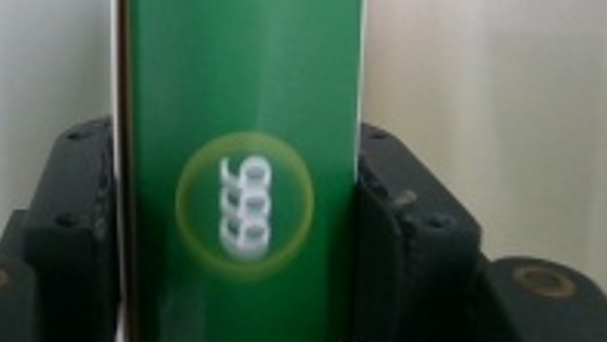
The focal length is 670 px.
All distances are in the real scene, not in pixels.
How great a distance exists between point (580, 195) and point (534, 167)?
0.021m

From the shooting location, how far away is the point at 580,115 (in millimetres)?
257

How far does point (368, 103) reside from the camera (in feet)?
0.768

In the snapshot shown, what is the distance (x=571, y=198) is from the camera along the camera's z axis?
0.264m

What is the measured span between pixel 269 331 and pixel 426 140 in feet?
0.551

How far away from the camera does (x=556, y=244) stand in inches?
10.50

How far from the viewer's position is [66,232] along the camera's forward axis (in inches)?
2.88

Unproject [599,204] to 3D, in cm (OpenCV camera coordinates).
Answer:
(10.4, 1.2, 26.7)

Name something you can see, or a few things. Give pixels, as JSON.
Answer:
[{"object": "green box", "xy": [241, 47]}]

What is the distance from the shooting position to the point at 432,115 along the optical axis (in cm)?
24.2

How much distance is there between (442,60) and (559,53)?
0.136ft

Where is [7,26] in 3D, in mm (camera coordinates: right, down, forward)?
(-93, -46, 196)

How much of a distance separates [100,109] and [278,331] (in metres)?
0.144

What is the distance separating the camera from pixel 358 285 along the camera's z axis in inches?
3.51

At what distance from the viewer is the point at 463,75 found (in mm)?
242
